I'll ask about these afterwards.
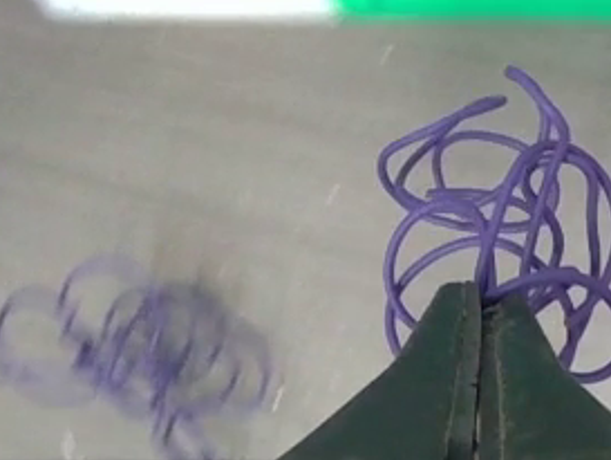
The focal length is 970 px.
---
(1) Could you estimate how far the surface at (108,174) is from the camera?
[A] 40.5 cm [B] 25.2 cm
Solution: A
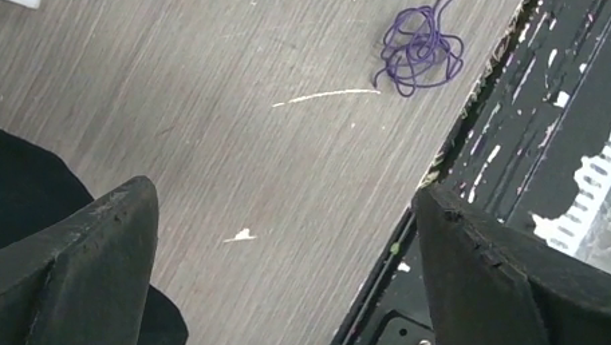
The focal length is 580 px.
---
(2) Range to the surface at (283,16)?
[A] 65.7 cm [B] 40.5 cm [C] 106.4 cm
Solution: B
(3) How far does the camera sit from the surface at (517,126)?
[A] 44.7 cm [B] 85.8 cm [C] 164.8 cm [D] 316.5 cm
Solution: A
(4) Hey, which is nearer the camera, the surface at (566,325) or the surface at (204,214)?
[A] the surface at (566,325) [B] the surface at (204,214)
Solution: A
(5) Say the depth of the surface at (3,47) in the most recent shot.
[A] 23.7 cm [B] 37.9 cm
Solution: B
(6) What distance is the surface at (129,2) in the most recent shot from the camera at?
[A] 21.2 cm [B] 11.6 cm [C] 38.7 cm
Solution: C
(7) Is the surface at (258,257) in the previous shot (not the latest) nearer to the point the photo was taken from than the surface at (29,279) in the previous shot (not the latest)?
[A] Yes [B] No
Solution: A
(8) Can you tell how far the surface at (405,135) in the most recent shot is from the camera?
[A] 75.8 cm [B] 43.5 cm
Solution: B
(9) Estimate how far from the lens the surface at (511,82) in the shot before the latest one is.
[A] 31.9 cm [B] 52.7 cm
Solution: A
